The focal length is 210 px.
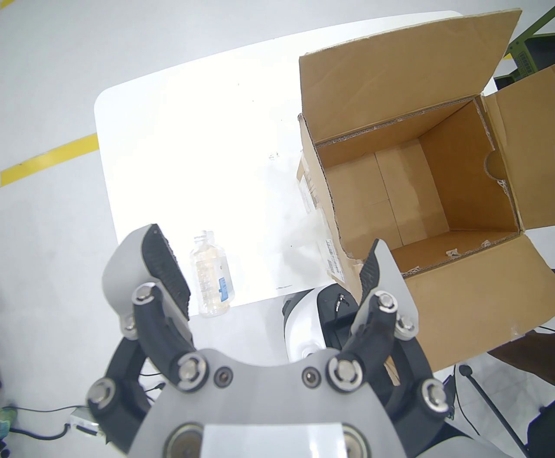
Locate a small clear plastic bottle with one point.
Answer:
(211, 277)

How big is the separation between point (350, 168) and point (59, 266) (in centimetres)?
156.2

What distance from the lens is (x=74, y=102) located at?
1119 mm

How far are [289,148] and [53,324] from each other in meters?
1.615

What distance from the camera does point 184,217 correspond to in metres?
0.483

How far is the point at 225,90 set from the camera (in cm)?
47.9

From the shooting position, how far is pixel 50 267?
1.109m

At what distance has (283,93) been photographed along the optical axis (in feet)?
1.554

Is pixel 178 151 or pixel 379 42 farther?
pixel 178 151

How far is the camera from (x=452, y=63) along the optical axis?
24.5 cm

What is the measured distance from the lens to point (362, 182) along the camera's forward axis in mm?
464

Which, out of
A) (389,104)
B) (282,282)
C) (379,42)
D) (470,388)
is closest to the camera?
(379,42)

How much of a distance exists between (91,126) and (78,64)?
17.15 inches

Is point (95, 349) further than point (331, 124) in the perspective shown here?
Yes

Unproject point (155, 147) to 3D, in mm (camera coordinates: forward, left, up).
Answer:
(485, 275, 200)

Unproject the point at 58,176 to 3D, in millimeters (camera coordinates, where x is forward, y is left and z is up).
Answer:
(1121, 1227, 318)

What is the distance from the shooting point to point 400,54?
225mm

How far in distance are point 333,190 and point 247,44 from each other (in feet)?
3.833
